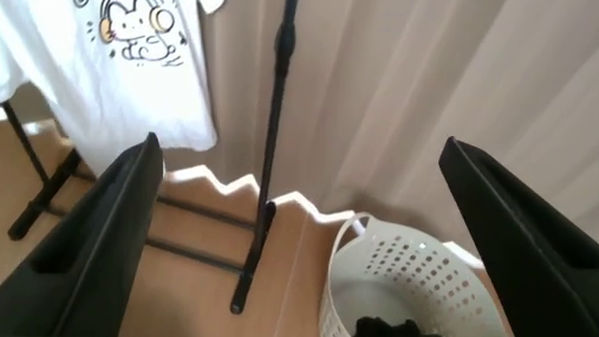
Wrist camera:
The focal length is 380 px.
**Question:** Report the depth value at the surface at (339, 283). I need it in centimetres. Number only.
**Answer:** 121.0

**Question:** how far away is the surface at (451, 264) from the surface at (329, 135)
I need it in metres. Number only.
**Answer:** 0.484

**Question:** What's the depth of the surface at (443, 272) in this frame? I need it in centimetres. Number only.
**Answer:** 109.0

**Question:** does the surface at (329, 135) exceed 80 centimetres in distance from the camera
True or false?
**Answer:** True.

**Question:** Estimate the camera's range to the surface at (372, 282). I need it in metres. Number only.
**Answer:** 1.260

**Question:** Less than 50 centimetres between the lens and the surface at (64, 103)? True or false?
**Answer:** False.

